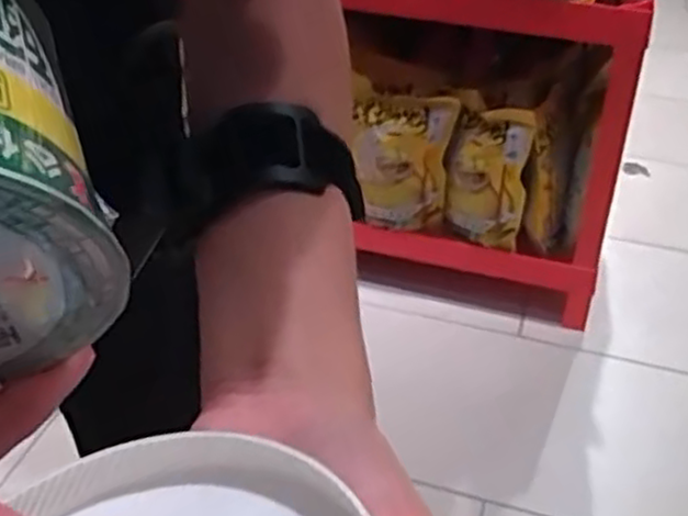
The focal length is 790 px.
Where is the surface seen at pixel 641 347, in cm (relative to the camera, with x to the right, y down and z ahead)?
(52.7, 15.4, 138.3)

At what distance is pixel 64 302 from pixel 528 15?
3.168 ft

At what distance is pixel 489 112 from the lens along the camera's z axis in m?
1.127

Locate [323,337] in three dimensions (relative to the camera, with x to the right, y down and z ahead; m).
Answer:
(-0.005, 0.023, 0.238)

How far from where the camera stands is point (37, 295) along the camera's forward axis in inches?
6.11

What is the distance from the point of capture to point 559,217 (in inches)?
48.67

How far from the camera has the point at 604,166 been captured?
42.93 inches

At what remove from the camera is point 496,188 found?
1180 mm

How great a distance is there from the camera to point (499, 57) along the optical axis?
125.9cm

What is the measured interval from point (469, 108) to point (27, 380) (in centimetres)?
102.7

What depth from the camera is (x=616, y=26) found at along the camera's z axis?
954mm

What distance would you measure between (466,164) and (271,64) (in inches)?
36.36

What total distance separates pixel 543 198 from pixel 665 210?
59.8 cm

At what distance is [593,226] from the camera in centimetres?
116.5

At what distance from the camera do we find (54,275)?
150 mm

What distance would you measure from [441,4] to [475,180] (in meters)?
0.277

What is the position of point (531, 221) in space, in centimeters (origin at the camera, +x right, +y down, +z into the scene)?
(29.4, -5.9, 120.9)
